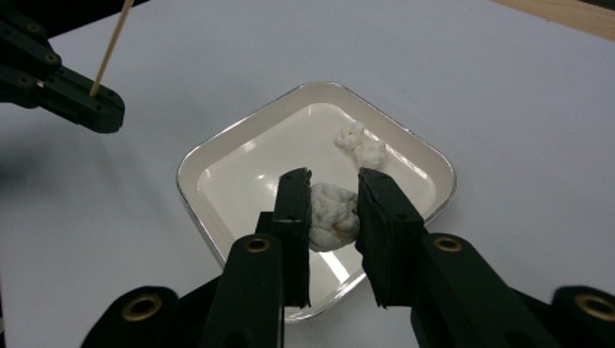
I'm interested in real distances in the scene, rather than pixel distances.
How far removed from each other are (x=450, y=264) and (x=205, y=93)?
0.290 meters

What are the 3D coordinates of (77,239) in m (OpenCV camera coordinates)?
(-0.163, 0.047, 0.222)

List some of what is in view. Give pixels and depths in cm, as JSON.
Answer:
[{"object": "tray", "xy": [247, 174], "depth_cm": 23.6}, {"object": "crumbs", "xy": [360, 145], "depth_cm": 22.3}]

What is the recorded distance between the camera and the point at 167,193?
0.237 m

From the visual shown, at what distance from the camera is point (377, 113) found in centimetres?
23.4

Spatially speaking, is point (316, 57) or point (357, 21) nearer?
point (316, 57)

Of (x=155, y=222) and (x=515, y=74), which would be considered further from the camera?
(x=515, y=74)

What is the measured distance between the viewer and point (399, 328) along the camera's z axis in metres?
0.165

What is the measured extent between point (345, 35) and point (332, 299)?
27.5cm

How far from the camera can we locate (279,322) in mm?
49

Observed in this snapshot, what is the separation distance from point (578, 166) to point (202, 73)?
0.327 m

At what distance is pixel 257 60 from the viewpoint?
0.328 metres

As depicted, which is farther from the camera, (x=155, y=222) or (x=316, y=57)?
(x=316, y=57)

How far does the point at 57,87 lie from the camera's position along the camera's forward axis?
176 mm

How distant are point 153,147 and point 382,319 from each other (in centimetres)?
22.4

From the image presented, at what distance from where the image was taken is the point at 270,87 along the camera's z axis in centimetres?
29.7

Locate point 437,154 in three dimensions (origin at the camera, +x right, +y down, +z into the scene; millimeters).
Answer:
(85, -13, 205)

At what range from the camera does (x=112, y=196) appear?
24.2cm
